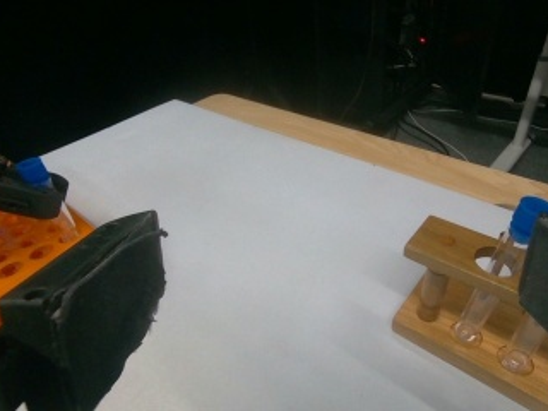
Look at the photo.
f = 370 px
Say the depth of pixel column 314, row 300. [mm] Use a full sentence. From the lens, pixel column 314, row 300 is about 290 mm away.
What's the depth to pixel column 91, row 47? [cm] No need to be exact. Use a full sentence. In camera coordinates, pixel column 91, row 47 has a depth of 108 cm.
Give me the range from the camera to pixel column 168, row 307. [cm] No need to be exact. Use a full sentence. From the viewpoint of this photo, pixel column 168, row 307 is 30 cm away.
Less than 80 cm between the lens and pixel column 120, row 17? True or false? False
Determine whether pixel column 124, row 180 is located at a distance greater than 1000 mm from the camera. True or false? False
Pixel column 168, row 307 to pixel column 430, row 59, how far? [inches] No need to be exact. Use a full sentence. The distance of pixel column 168, row 307 from pixel column 430, row 59 is about 81 in.
